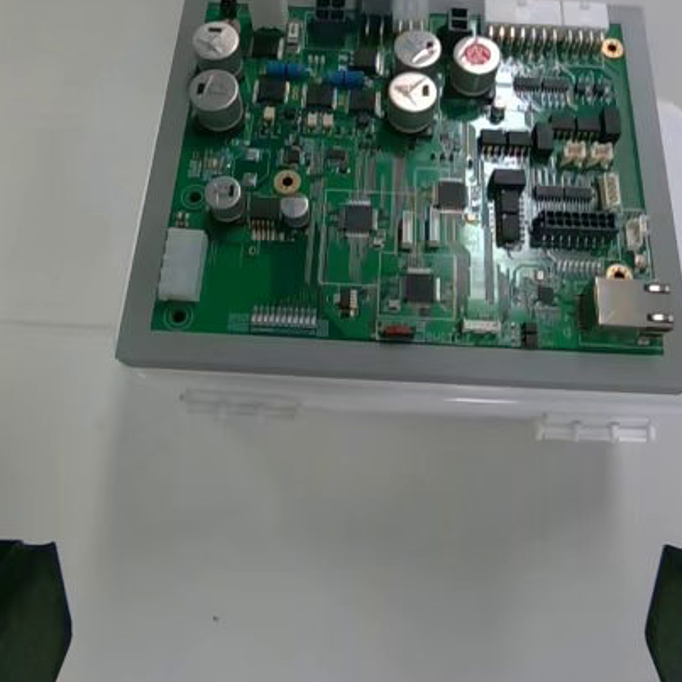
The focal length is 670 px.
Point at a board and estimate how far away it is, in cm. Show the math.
Location: (376, 242)
Opposite edges: (180, 163), (641, 184)
Size in the image = sqrt((641 - 180)**2 + (184 - 163)**2) = 461 px
True size ~ 17.0 cm
Depth = focal length * true size / size in the image = 670 * 17.0 / 461 = 24.7 cm
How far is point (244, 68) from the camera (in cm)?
26.2
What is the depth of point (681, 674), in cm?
9.4
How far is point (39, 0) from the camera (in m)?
0.469
